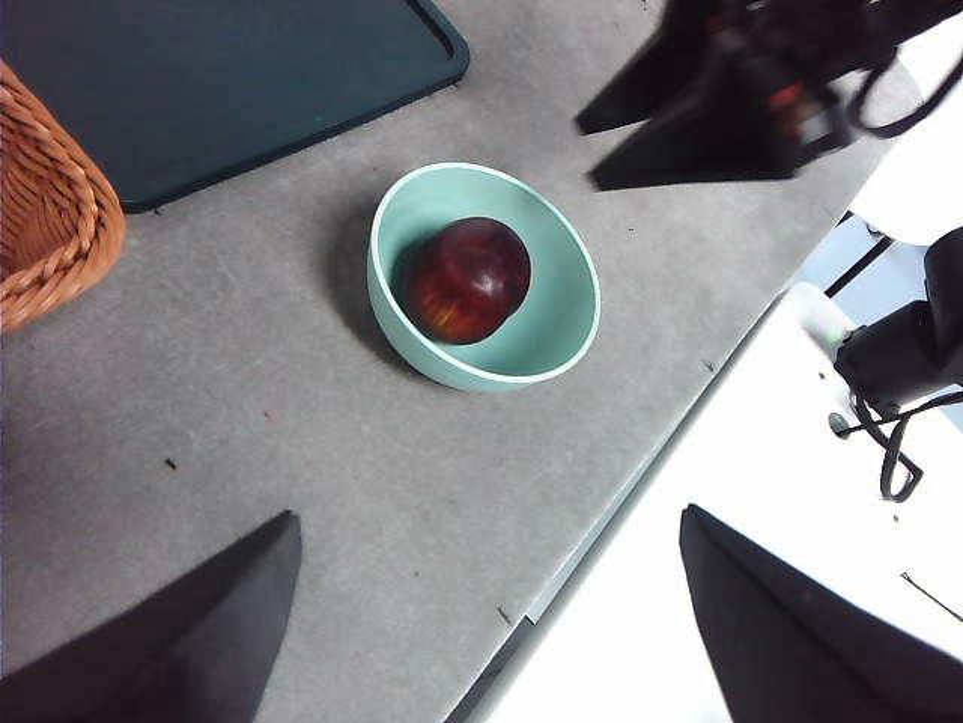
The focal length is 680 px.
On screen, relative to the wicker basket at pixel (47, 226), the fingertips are lower.
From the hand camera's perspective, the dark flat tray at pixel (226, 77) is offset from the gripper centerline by 0.085 meters up.
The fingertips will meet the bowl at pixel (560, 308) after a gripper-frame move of 0.035 meters to the right, 0.030 meters down and 0.248 meters forward.
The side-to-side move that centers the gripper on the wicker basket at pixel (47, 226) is 0.167 meters to the left.
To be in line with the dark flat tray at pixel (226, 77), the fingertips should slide 0.143 meters to the left.
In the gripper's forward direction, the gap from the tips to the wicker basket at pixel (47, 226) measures 0.153 meters.
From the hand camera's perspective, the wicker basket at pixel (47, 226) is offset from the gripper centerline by 0.029 meters up.
